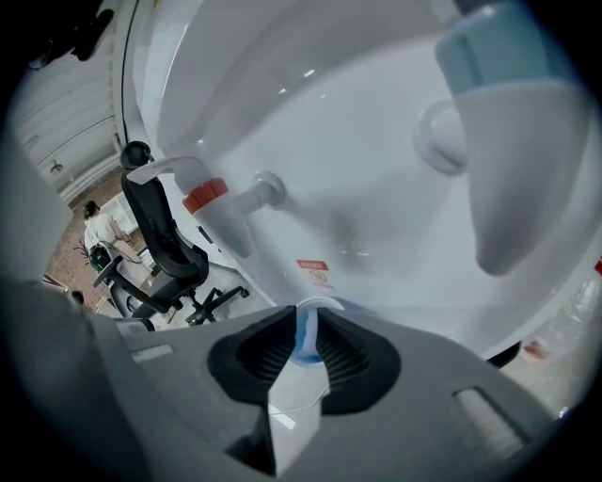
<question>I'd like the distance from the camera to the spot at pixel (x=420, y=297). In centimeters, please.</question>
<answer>It's about 8.5 cm away.</answer>
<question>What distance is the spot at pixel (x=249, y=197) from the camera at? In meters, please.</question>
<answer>About 0.085 m.</answer>
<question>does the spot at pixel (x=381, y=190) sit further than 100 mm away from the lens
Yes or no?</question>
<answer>No</answer>
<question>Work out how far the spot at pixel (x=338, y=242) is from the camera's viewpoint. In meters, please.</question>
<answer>Roughly 0.097 m.</answer>
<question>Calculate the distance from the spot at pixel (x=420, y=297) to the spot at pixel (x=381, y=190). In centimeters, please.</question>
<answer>Best guess: 8.8 cm.</answer>
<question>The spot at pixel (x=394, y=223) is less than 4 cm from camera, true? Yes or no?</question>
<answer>No</answer>
